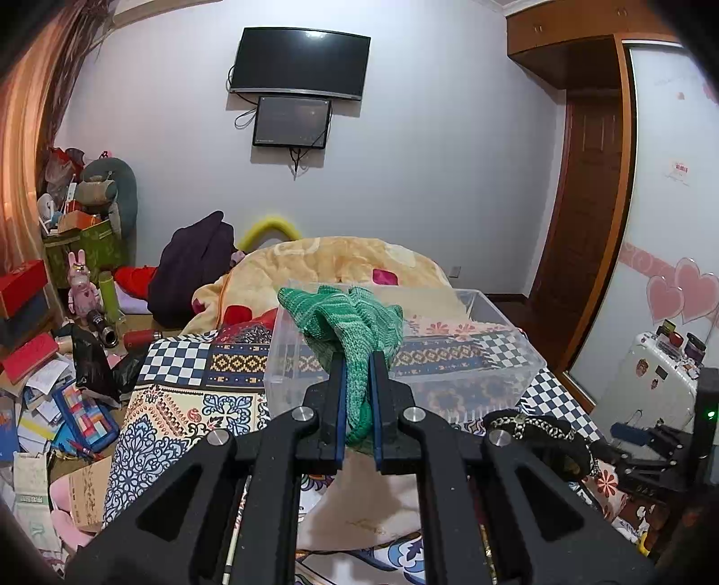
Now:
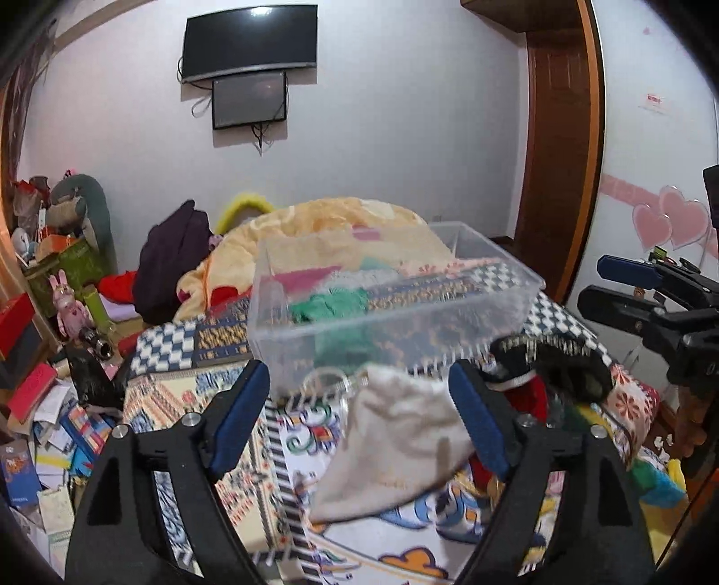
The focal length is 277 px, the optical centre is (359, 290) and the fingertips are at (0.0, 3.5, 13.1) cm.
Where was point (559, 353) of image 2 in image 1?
[544, 435]
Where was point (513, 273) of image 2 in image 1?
[521, 345]
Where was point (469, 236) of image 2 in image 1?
[483, 303]
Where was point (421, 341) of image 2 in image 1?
[421, 402]
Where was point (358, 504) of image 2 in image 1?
[337, 540]
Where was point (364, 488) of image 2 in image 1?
[344, 527]
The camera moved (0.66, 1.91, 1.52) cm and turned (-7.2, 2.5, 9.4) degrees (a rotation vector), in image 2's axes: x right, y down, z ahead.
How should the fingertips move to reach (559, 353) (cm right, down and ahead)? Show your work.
In image 1: (544, 435)
Lens distortion: too large to triangulate
Depth by eye ≈ 13.9 cm
Right of the camera ≈ 12.7 cm
Down from the camera ≈ 4.0 cm
From the fingertips = (right, down, depth) − fingertips = (12.7, 4.0, 13.9) − (0.0, 3.5, 13.1) = (12.7, 0.5, 0.8) cm
Between the fingers? no
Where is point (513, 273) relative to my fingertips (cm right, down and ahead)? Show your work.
In image 1: (521, 345)
Lens distortion: too large to triangulate
Depth by eye ≈ 25.7 cm
Right of the camera ≈ 16.1 cm
Down from the camera ≈ -1.7 cm
From the fingertips = (right, down, depth) − fingertips = (16.1, -1.7, 25.7) − (0.0, 3.5, 13.1) = (16.1, -5.2, 12.6) cm
Between the fingers? no
